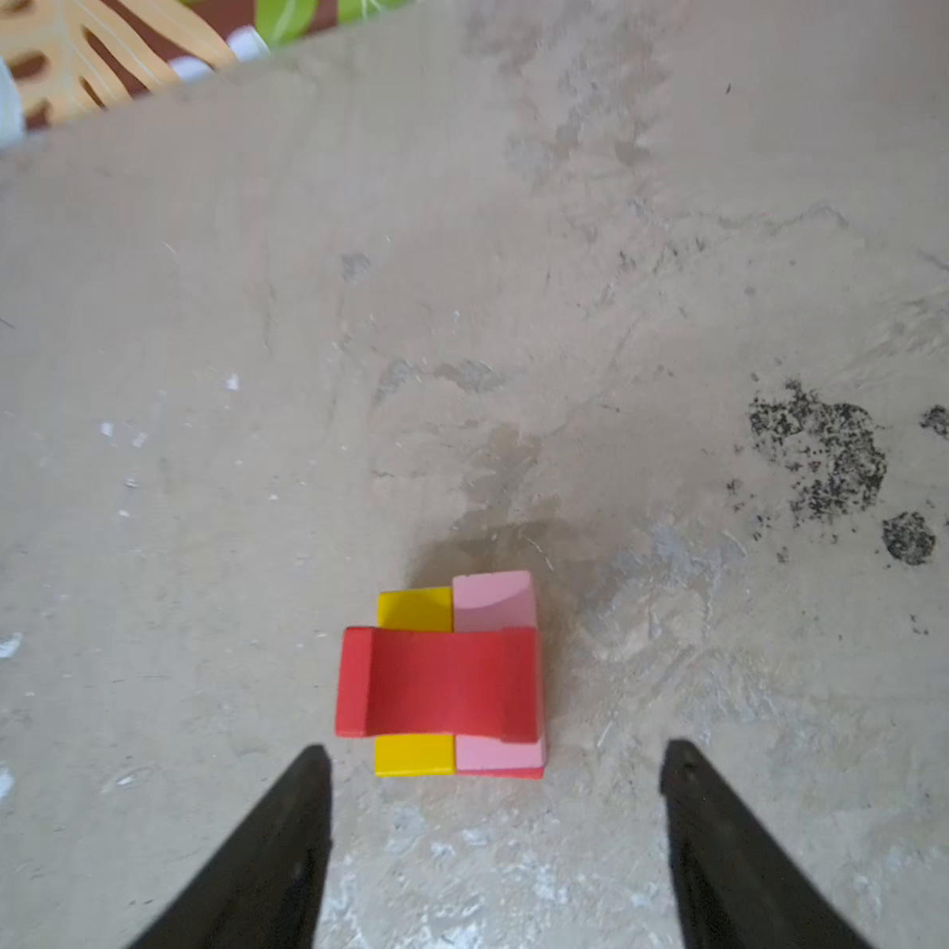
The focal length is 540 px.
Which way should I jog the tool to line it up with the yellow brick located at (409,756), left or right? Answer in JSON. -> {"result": "left"}
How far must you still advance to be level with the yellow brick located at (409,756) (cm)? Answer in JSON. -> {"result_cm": 6.0}
